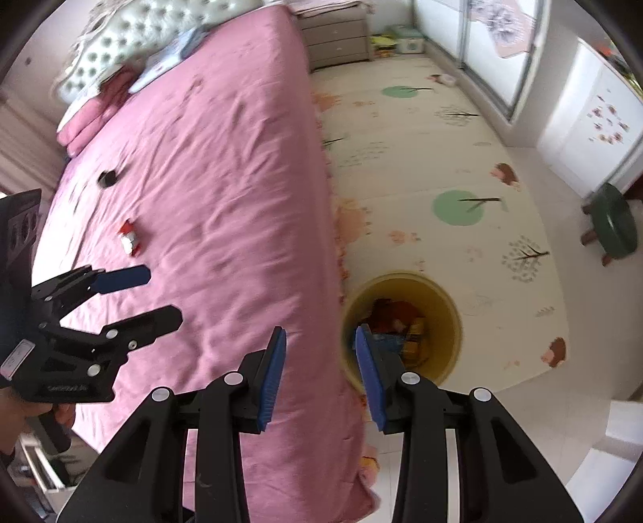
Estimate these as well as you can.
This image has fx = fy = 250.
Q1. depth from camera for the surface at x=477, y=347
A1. The distance between the lens and the surface at x=477, y=347 is 660 mm.

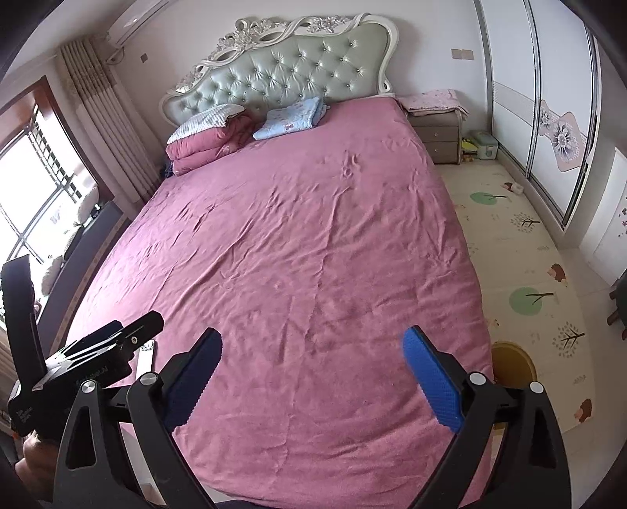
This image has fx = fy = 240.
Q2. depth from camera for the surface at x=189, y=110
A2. The distance between the lens and the surface at x=189, y=110 is 1654 mm.

